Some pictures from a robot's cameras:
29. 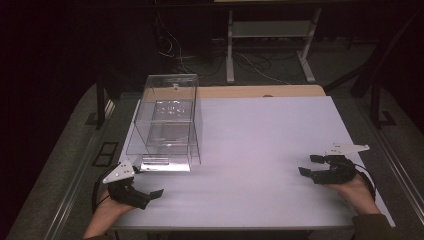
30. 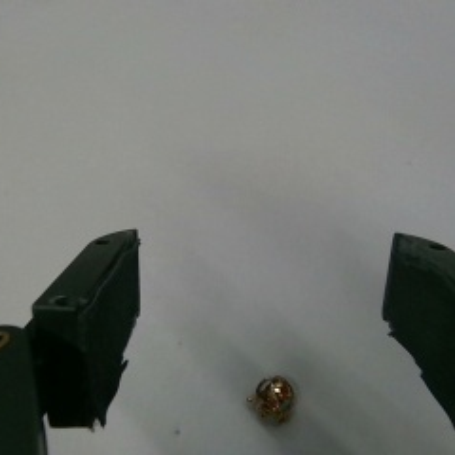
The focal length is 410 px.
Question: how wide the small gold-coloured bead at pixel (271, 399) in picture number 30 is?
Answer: 1.3 centimeters

